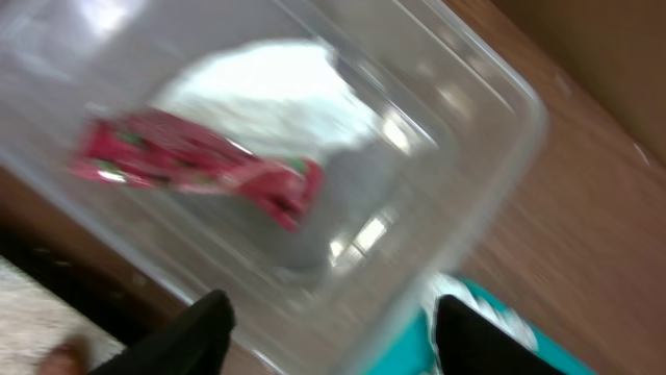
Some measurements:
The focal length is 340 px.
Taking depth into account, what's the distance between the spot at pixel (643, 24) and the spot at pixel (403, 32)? The distance separating the spot at pixel (643, 24) and the spot at pixel (403, 32) is roughly 158 millimeters.
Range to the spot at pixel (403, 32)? As far as I can tell, the spot at pixel (403, 32) is 274 millimeters from the camera.
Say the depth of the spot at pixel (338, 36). The distance from the camera to the spot at pixel (338, 36) is 264 millimeters.
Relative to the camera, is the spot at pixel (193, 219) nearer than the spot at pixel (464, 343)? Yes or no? No
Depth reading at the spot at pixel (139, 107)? The spot at pixel (139, 107) sits 243 millimeters from the camera.
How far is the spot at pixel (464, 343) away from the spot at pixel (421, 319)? Between the spot at pixel (464, 343) and the spot at pixel (421, 319), the distance is 201 millimeters.
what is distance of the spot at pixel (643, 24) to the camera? In this image, the depth of the spot at pixel (643, 24) is roughly 222 millimeters.
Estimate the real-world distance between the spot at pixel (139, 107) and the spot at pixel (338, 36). A straight line from the spot at pixel (139, 107) to the spot at pixel (338, 36) would be 158 millimeters long.
